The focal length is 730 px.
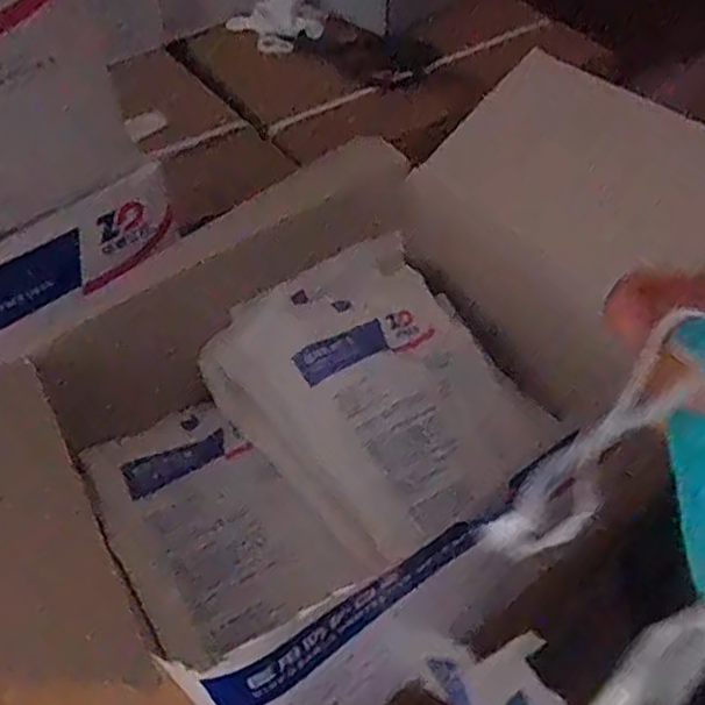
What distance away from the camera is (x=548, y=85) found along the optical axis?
1.104 ft

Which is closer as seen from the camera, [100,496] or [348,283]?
[100,496]

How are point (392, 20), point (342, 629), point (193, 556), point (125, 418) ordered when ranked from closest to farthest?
1. point (342, 629)
2. point (193, 556)
3. point (125, 418)
4. point (392, 20)

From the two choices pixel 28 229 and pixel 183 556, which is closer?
pixel 183 556

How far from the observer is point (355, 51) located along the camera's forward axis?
36.96 inches

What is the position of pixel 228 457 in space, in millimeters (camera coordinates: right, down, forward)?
(-71, 60, 414)

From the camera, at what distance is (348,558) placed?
0.375 meters

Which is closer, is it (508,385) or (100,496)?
(100,496)

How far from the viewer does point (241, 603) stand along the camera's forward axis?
36.7cm

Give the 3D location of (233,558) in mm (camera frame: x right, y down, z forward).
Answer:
(-63, 109, 381)

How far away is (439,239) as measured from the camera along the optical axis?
463 mm

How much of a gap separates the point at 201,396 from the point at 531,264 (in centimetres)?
20.9

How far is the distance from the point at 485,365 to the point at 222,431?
0.535 feet

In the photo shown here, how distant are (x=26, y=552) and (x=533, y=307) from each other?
340 millimetres

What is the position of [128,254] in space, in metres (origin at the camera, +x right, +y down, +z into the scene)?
(-0.149, -0.065, 0.482)

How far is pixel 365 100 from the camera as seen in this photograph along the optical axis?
0.885 m

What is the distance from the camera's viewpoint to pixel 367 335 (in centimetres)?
43.5

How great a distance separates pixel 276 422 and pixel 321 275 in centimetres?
10.7

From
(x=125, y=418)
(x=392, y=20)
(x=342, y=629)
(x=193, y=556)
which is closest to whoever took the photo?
(x=342, y=629)

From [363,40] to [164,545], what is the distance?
2.438 ft

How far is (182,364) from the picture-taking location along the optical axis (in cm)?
44.3

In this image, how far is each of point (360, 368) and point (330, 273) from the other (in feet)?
0.258

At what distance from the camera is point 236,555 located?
1.255 ft
